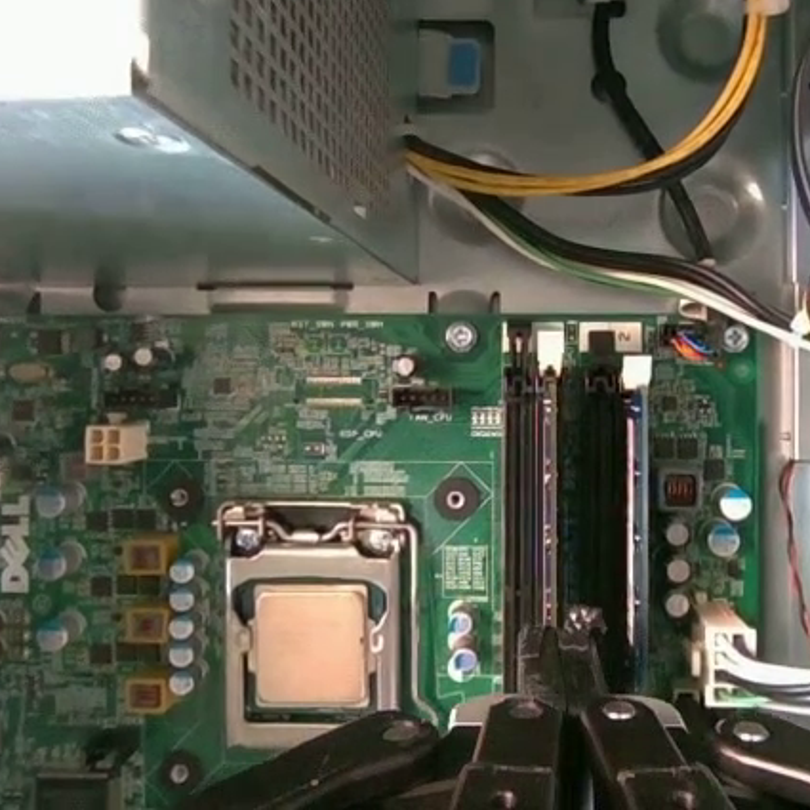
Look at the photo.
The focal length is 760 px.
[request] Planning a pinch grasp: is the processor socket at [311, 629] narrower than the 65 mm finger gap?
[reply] Yes
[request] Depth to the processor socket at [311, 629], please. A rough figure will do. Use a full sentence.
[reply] The camera's distance to the processor socket at [311, 629] comes out to 197 mm.
